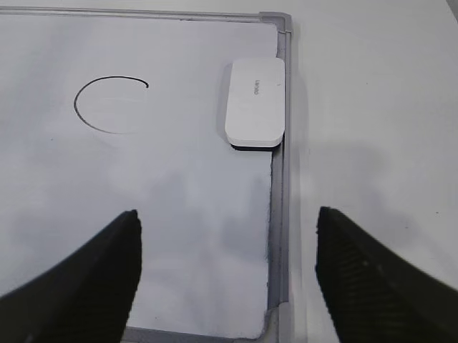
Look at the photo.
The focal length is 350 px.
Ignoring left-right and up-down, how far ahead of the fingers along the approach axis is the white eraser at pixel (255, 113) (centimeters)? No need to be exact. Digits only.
27

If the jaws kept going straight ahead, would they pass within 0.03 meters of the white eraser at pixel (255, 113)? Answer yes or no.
No.

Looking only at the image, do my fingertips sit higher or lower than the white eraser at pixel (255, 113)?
Lower.

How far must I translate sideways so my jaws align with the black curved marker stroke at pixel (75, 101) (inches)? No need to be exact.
7 to the left

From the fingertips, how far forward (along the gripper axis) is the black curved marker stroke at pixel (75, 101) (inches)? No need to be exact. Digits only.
13

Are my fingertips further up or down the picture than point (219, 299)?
Up.

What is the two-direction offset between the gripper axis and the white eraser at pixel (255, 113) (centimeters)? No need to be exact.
4 to the right, then 4 down

